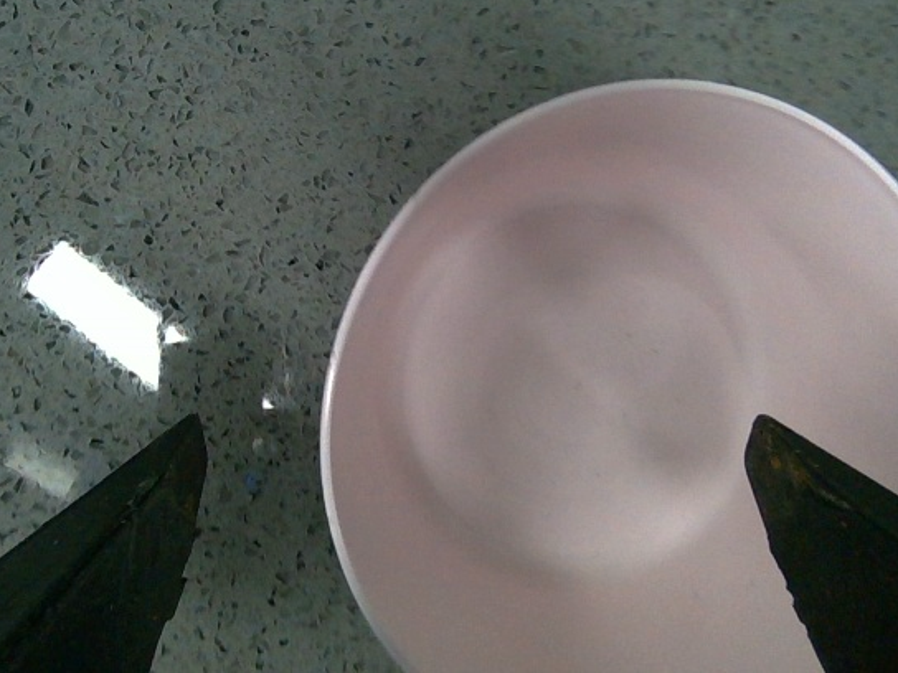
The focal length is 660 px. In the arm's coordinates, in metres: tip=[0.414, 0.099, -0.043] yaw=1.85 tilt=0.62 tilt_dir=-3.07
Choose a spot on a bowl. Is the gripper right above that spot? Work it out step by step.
Bowl: pixel (652, 264)
Spot straight below the gripper: (415, 402)
Gap right in the image ≈ 0.055 m
Gap up in the image ≈ 0.032 m
Image right, in the arm's axes = (cos(yaw), sin(yaw)) = (cos(1.85), sin(1.85)) = (-0.276, 0.961)
Image up, in the arm's axes = (-sin(yaw), cos(yaw)) = (-0.961, -0.276)
Move = gap right * image right + gap up * image up = 0.055 * (-0.276, 0.961) + 0.032 * (-0.961, -0.276) = (-0.046, 0.044) m
Goal = tip + move = (0.414, 0.099) + (-0.046, 0.044) = (0.368, 0.143) m
Length of the move = sqrt((-0.046)^2 + 0.044^2) = 0.064 m
Lined up (within 0.02 m)? 0.064 >= 0.02, so no
